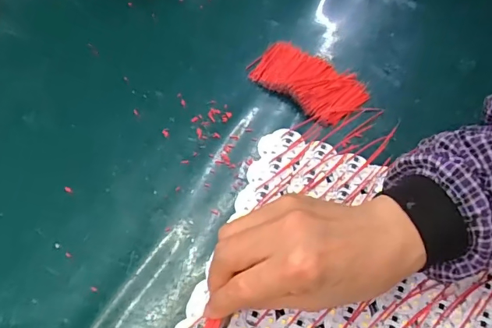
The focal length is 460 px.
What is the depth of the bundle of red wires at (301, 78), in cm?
48.5
